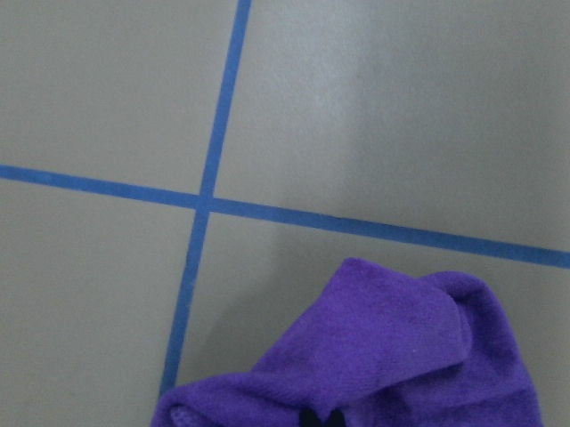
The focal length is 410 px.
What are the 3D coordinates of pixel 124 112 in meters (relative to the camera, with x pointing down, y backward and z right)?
(-0.072, -0.299, -0.118)

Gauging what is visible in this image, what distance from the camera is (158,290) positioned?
27.7cm

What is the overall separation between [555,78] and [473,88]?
52mm

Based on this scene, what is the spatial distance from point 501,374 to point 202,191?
211 millimetres

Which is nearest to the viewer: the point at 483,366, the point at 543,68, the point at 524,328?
the point at 483,366

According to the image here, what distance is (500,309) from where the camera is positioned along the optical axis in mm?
228

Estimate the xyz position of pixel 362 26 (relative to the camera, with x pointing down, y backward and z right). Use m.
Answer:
(-0.131, -0.289, 0.054)

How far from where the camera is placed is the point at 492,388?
0.221 meters

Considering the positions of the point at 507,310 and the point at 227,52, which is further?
the point at 227,52

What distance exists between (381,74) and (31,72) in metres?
0.261

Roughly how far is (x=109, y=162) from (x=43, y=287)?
98 millimetres

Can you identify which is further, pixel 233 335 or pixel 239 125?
pixel 239 125

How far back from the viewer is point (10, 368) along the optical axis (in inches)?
11.00

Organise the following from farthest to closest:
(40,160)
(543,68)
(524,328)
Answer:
(40,160)
(543,68)
(524,328)

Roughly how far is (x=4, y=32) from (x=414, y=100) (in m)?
0.318

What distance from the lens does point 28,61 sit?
12.38 inches

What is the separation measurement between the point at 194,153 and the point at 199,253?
71 millimetres

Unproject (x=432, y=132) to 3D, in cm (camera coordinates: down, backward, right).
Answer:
(-5.3, -27.2, 9.7)

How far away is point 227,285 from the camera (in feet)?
0.892

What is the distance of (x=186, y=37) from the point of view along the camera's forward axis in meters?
0.302

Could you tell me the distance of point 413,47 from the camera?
0.926ft

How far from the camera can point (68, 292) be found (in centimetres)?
28.3

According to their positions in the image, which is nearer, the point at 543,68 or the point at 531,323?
the point at 531,323
